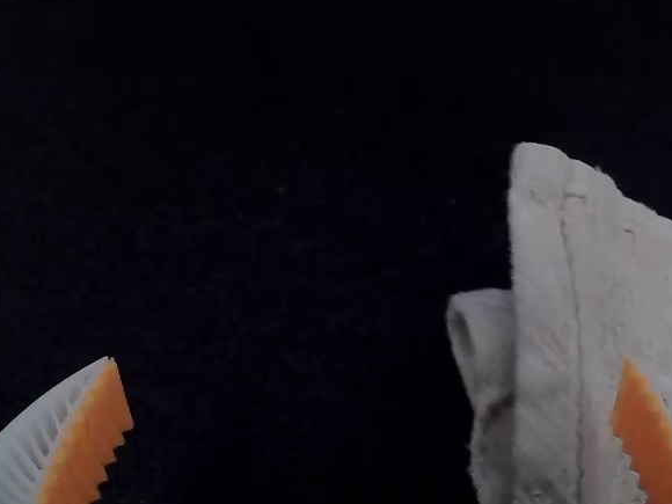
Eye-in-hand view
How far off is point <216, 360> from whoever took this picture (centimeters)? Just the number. 16.3
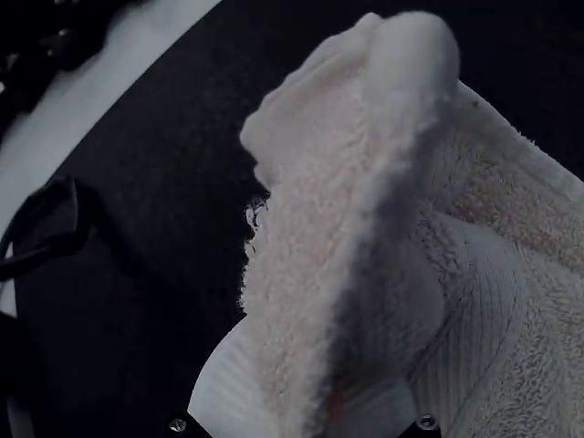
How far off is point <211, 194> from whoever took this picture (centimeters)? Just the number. 30.6
